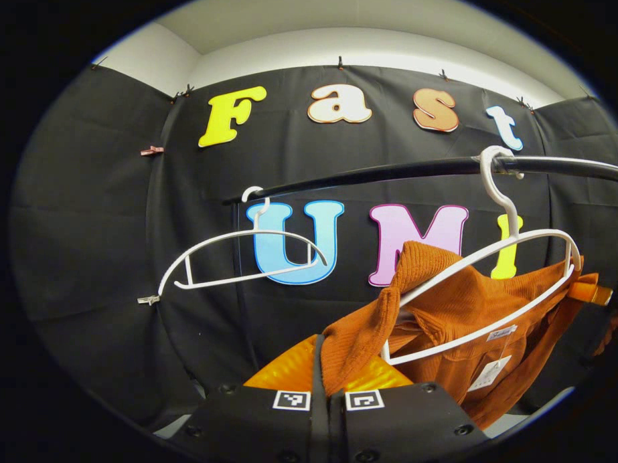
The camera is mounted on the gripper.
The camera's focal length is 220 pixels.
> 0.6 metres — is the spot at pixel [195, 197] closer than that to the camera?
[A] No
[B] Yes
[A] No
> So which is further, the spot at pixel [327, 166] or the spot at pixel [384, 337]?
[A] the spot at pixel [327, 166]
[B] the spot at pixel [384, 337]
[A] the spot at pixel [327, 166]
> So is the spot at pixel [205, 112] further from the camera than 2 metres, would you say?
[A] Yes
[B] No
[B] No
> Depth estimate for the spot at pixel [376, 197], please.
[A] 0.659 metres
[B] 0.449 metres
[A] 0.659 metres
